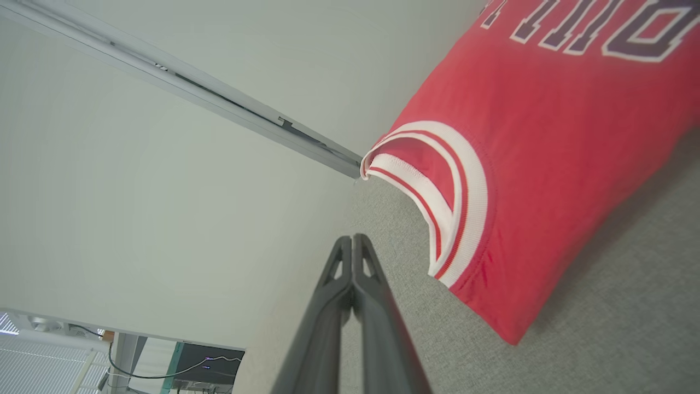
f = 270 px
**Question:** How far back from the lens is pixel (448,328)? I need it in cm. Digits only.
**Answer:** 20.1

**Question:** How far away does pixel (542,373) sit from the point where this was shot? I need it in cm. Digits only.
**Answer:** 14.5

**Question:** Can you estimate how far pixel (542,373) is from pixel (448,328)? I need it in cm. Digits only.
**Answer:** 6.5

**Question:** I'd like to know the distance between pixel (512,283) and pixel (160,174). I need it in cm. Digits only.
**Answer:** 84.1

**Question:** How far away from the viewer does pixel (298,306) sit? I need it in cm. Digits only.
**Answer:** 46.6

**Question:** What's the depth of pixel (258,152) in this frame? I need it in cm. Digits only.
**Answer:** 71.5

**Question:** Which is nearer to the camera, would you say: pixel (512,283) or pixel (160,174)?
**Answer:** pixel (512,283)

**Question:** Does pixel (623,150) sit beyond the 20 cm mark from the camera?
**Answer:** No

